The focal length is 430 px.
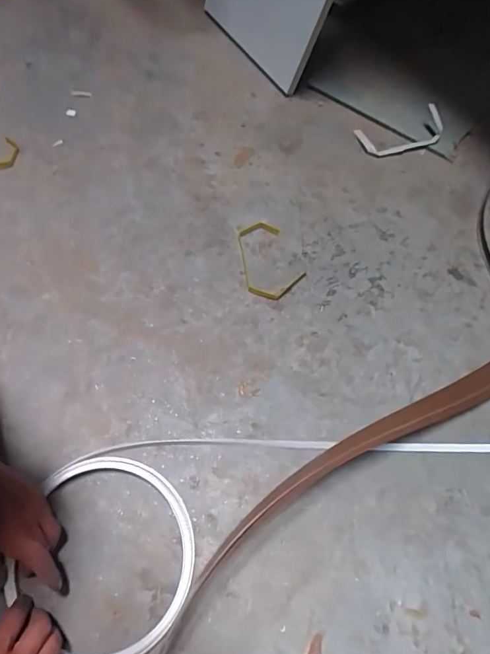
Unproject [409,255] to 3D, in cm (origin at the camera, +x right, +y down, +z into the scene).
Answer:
(26.3, -11.4, 75.4)

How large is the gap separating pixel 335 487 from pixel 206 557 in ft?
0.590

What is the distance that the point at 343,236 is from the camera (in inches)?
29.88

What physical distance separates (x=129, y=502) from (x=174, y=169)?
0.589 m

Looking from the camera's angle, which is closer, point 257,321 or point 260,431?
point 260,431

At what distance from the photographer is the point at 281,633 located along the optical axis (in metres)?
0.464

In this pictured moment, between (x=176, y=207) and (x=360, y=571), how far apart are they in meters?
0.603

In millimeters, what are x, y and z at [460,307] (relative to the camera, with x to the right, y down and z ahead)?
(323, -27, 711)

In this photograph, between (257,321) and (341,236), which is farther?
(341,236)

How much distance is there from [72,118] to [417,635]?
1024mm

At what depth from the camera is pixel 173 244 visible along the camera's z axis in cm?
71.5

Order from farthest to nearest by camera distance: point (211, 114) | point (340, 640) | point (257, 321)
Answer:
1. point (211, 114)
2. point (257, 321)
3. point (340, 640)

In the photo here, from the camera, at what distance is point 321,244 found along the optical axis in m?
0.742

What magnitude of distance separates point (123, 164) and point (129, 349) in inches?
16.33

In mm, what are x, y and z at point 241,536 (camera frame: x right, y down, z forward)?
(-7, 252, 507)

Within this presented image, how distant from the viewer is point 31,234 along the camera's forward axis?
2.269 ft

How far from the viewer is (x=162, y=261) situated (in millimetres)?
699

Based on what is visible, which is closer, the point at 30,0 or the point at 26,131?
the point at 26,131

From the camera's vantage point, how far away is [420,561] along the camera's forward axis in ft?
1.709

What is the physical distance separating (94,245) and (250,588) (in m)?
0.551

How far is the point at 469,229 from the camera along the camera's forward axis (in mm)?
791

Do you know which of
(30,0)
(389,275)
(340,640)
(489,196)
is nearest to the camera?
(340,640)

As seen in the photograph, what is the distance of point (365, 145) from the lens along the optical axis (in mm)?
875
